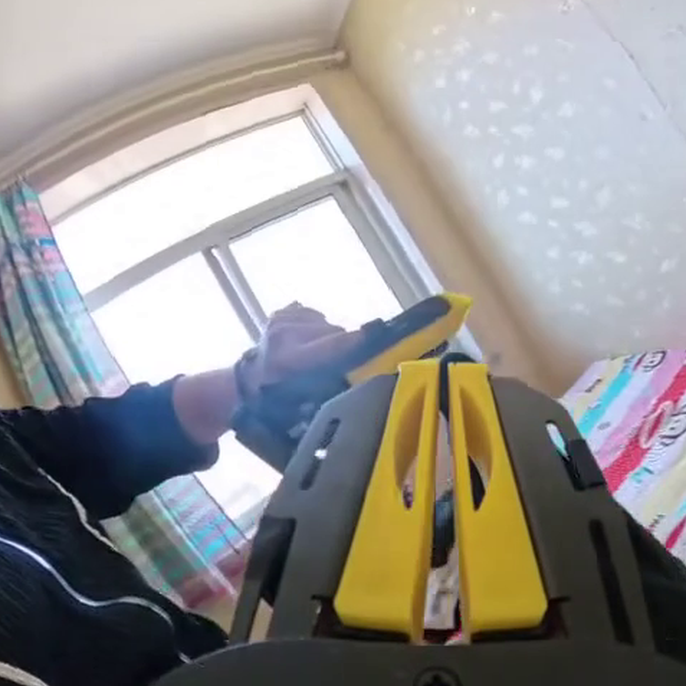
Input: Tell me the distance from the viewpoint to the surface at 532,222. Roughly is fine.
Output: 165 centimeters
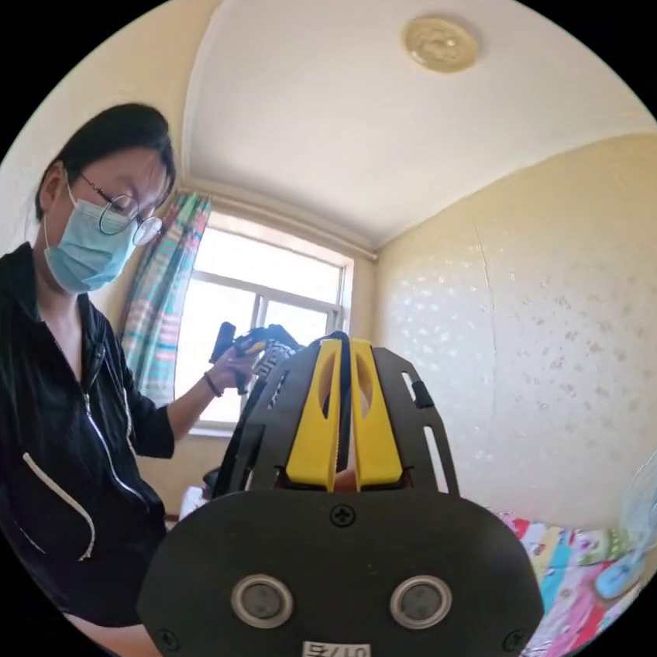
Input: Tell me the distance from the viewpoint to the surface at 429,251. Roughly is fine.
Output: 186 centimeters
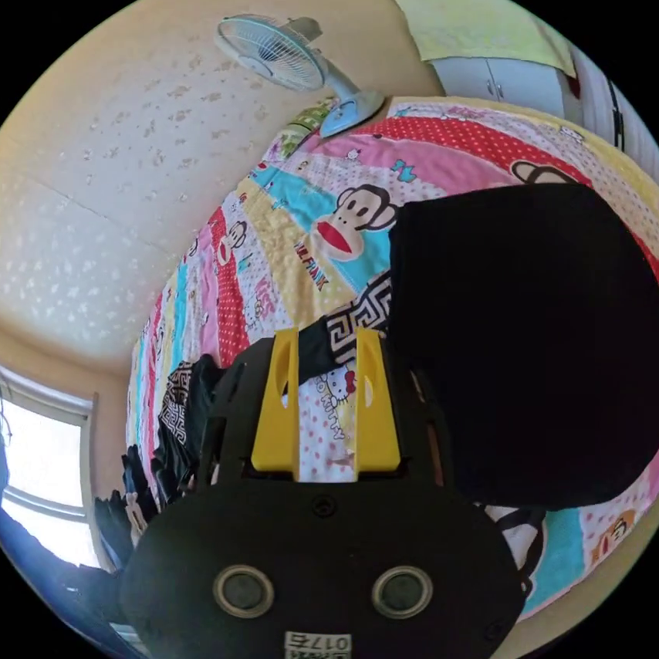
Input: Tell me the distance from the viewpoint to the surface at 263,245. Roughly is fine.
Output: 43 centimeters
